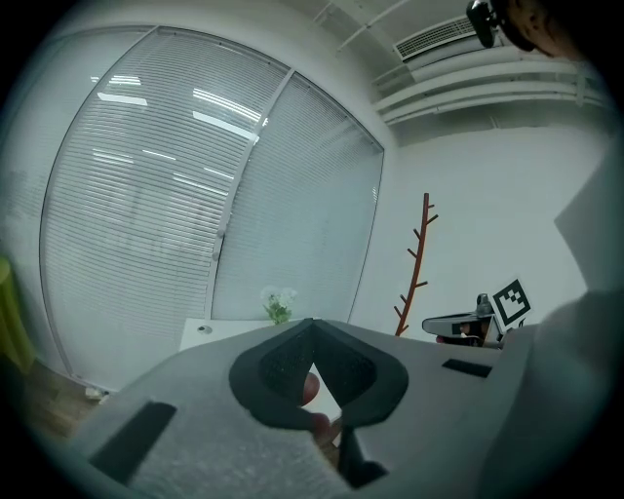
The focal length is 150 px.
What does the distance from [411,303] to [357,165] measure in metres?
1.222

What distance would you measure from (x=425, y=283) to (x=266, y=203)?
99.0 cm

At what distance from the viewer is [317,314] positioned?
3.321ft

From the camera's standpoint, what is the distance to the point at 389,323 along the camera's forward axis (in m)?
1.122

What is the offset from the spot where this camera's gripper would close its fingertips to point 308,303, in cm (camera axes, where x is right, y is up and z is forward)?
(-3.5, -31.9, 84.5)

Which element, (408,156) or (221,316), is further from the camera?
(408,156)

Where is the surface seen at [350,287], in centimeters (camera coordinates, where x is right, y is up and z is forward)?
(31.5, -33.0, 117.9)

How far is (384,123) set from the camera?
123.1cm

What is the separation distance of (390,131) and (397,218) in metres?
1.054

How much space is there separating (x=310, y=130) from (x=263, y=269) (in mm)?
917

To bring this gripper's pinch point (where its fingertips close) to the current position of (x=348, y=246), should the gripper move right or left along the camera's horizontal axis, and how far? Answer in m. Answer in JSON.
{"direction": "right", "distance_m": 0.267}

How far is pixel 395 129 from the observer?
4.455 feet

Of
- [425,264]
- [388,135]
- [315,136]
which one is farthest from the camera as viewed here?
[388,135]

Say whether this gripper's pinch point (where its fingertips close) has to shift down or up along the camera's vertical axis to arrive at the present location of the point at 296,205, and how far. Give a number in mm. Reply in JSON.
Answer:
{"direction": "up", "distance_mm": 304}

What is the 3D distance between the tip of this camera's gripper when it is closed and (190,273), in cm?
71.1

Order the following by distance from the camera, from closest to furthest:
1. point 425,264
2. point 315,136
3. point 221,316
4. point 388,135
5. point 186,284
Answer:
point 186,284, point 221,316, point 315,136, point 425,264, point 388,135

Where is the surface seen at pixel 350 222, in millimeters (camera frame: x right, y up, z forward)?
(288, 196, 1089)

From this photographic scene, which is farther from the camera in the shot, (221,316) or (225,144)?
(221,316)

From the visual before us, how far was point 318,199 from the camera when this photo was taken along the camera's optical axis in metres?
0.903

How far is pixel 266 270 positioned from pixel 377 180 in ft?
4.050

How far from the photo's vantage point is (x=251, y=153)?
63.7 cm

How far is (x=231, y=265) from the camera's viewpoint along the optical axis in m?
0.668

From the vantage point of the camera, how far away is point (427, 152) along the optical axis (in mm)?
1146

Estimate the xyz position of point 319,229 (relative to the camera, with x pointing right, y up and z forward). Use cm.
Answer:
(4.3, 12.2, 93.4)

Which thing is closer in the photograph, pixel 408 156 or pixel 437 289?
pixel 437 289

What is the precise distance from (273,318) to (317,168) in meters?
0.874

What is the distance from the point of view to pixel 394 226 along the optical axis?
1.321m
